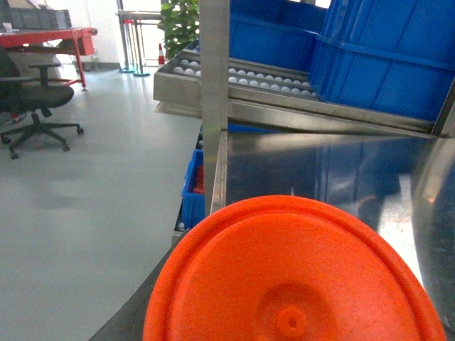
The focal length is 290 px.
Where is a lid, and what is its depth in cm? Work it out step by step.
Location: (281, 268)
Edges: (163, 268), (408, 268)
Apparent size = 408 − 163 = 245 px
Actual size ≈ 6.4 cm
Depth = focal length × actual size ÷ apparent size = 290 × 6.4 ÷ 245 = 7.6 cm
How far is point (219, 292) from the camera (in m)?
0.073
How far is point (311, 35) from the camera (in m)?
1.124
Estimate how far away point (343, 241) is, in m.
0.076
